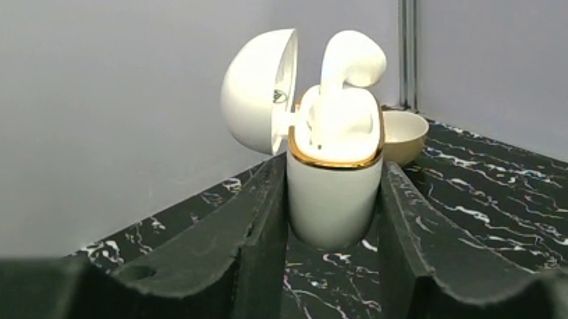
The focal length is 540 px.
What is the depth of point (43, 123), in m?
0.645
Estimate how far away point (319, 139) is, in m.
0.120
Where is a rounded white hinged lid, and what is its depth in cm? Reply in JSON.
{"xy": [259, 80], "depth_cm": 12.1}
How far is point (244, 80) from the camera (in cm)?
12.1
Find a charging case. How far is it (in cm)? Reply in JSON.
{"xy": [333, 180], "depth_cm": 11.7}
